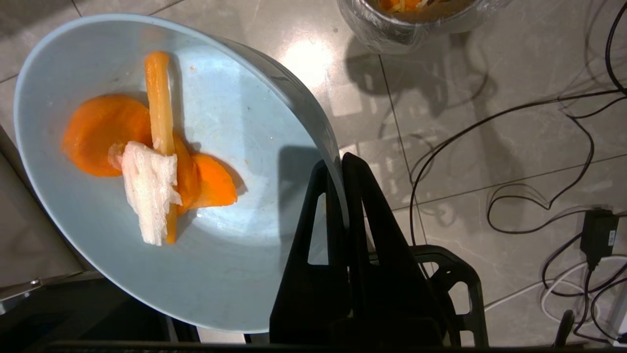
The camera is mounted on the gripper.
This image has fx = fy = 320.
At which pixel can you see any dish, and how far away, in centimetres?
[230, 274], 17 cm
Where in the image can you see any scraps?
[146, 166]
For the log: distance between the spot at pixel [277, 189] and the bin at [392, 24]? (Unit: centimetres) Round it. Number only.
33
